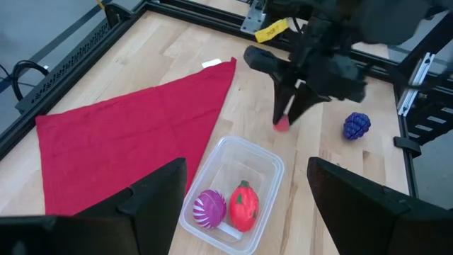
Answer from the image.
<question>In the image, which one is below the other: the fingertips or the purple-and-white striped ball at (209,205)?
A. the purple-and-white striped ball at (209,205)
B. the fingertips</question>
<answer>A</answer>
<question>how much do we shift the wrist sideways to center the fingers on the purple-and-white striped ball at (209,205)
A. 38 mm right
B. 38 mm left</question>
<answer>B</answer>
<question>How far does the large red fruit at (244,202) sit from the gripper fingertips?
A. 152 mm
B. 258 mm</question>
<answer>B</answer>
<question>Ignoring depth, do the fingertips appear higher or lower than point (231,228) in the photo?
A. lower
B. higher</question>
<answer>B</answer>
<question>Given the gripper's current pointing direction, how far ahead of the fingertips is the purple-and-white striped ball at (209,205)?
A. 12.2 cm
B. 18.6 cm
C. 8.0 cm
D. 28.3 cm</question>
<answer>B</answer>
